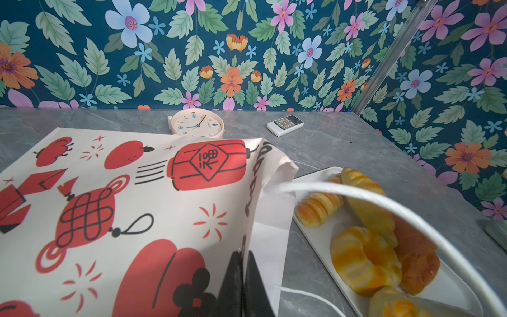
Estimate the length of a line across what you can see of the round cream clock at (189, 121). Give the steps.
Physical size: about 12.8 cm
Edge pixels: (168, 120), (223, 125)
Size in pixels = sqrt((223 - 168)^2 + (125 - 120)^2) = 55 px
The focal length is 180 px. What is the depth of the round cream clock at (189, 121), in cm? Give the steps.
Distance from the camera = focal length * physical size / size in pixels = 180 * 12.8 / 55 = 41.9 cm
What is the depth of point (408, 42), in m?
0.615
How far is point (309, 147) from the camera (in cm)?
51.1
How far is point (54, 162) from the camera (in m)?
0.189
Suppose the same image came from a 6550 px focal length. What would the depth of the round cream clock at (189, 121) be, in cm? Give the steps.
Distance from the camera = focal length * physical size / size in pixels = 6550 * 12.8 / 55 = 1524.4 cm
